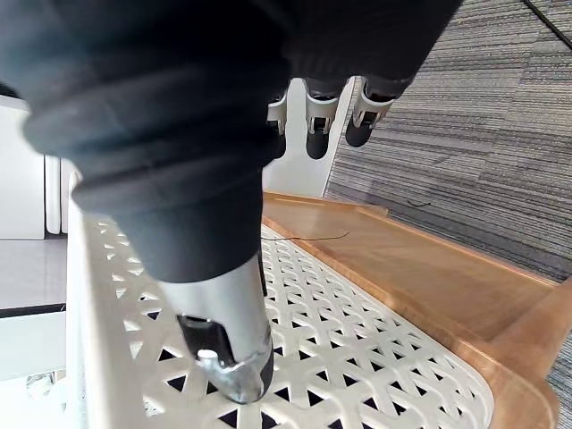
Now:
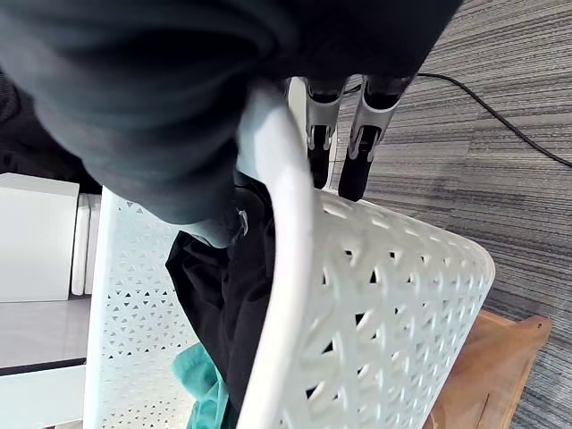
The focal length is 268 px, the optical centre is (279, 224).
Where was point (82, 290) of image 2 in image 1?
[59, 228]
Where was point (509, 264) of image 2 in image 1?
[550, 219]
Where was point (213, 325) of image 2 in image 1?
hidden
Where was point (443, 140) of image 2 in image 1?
[491, 68]
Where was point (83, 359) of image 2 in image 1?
[62, 306]
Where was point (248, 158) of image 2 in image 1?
moved
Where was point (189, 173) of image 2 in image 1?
on the gripper
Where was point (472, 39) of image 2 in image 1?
out of view
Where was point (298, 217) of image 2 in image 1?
moved
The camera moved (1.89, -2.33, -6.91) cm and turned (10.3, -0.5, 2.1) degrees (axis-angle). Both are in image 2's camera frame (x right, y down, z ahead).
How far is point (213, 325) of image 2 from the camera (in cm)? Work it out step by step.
Same point in image 1: hidden, so can't triangulate
Depth by eye ≈ 16.1 cm
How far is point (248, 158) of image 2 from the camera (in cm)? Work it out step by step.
Same point in image 1: it moved, so can't triangulate
Depth by eye ≈ 6.6 cm
